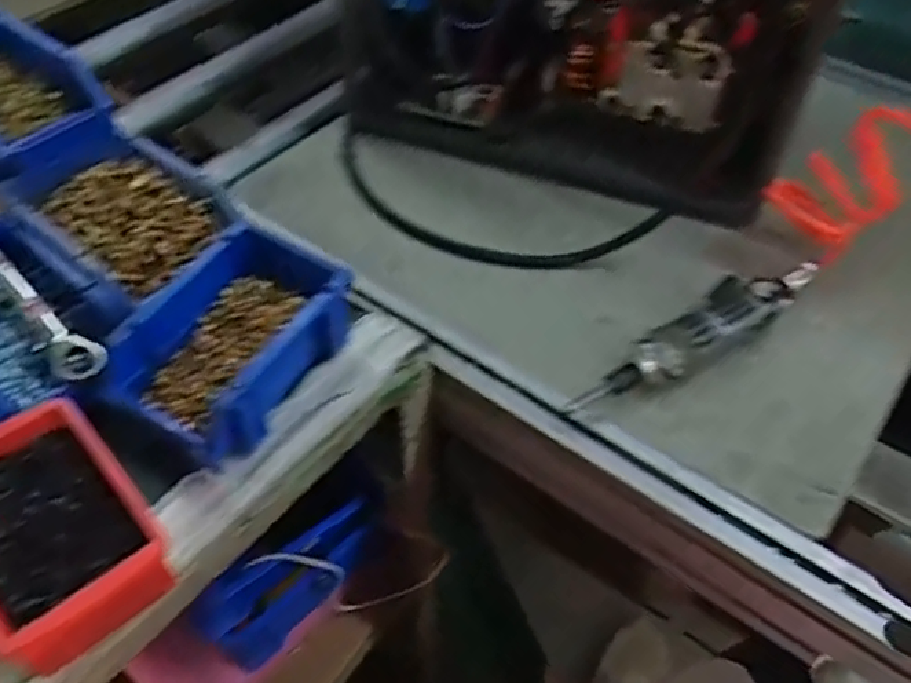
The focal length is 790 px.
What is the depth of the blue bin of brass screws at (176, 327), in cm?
55.4
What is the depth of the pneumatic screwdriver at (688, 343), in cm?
64.3
